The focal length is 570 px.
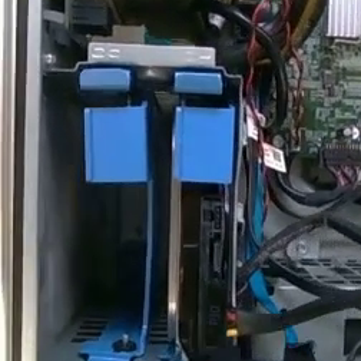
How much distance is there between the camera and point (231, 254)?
0.205 meters

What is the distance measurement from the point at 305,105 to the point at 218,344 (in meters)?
0.179

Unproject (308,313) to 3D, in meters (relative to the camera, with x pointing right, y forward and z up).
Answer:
(0.041, 0.178, -0.042)

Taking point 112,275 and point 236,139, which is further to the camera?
point 112,275

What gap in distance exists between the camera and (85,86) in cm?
19.5

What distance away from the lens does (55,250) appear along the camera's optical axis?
23.2 cm

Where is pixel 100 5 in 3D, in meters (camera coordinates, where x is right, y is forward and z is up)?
(-0.029, 0.214, 0.065)

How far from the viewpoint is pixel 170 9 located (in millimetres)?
322

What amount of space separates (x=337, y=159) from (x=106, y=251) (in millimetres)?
147

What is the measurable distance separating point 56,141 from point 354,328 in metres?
0.157

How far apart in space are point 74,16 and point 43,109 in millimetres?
43

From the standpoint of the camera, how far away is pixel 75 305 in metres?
0.274

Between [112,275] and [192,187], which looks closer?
[192,187]

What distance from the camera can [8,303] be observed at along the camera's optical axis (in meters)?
0.353

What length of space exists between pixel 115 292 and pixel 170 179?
5.81 inches

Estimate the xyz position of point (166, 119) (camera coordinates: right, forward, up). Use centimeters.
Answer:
(-0.5, 21.3, 2.3)

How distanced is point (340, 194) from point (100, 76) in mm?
184

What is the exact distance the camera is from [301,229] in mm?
228

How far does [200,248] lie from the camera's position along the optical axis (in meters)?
0.204

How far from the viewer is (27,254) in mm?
188
